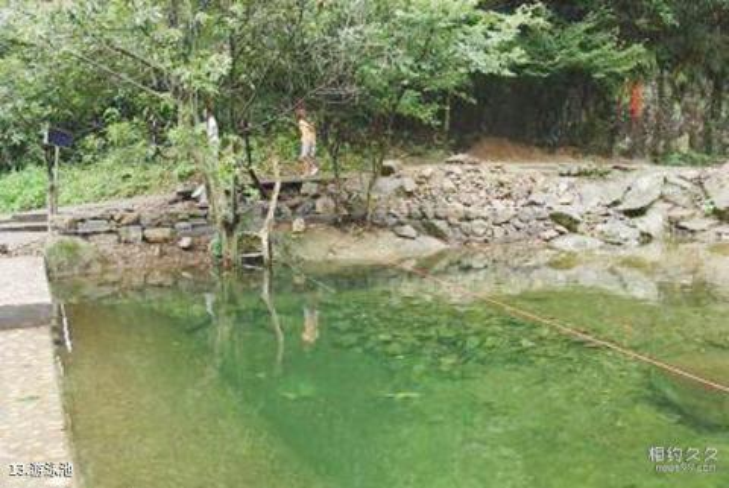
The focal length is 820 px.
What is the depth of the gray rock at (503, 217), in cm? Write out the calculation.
Edges: (492, 218), (515, 214)
Real size ≈ 36.9 cm
Size in the image = √((515 - 492)² + (218 - 214)²) = 23 px
Distance from the camera = focal length × real size / size in the image = 820 × 36.9 / 23 = 1315.6 cm
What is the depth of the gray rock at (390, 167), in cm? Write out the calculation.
Edges: (380, 167), (402, 167)
Real size ≈ 33.5 cm
Size in the image = 402 - 380 = 22 px
Distance from the camera = focal length × real size / size in the image = 820 × 33.5 / 22 = 1248.6 cm
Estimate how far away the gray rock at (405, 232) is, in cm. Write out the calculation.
Edges: (393, 230), (417, 232)
Real size ≈ 36.0 cm
Size in the image = √((417 - 393)² + (232 - 230)²) = 24 px
Distance from the camera = focal length × real size / size in the image = 820 × 36.0 / 24 = 1230.0 cm
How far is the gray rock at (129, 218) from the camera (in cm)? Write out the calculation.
Edges: (115, 219), (140, 218)
Real size ≈ 33.8 cm
Size in the image = √((140 - 115)² + (219 - 218)²) = 25 px
Distance from the camera = focal length × real size / size in the image = 820 × 33.8 / 25 = 1108.6 cm
